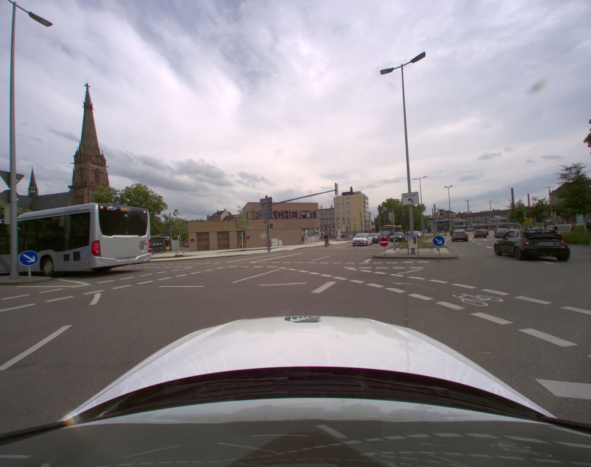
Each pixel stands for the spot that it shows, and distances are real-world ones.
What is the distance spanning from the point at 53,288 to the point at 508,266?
1659 centimetres

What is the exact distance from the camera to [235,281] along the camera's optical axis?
7.48 m

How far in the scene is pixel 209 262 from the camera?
555 inches

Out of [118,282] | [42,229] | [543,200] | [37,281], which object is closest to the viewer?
[118,282]

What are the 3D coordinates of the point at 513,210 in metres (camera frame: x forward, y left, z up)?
(46.73, -45.22, 4.52)

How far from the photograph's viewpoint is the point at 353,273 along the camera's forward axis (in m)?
8.36

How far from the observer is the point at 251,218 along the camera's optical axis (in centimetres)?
3679

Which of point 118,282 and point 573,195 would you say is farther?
point 573,195

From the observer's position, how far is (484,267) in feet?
28.8

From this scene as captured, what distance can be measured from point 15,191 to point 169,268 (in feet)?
22.4

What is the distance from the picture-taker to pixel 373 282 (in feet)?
22.3

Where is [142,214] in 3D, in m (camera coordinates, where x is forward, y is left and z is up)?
(11.04, 7.85, 0.89)

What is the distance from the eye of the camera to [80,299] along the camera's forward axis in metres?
5.80

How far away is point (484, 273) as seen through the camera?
25.0ft

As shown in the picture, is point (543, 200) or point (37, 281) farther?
point (543, 200)

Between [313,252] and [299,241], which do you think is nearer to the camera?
[313,252]

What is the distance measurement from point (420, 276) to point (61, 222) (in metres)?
16.7

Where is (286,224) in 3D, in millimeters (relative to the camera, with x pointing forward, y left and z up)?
(39015, 2225, 1428)

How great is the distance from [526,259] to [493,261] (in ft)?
4.70

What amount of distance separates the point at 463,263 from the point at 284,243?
3052 cm

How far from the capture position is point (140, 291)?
632 cm

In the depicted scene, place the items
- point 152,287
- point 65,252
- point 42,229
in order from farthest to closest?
1. point 42,229
2. point 65,252
3. point 152,287

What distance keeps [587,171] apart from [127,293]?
108 ft
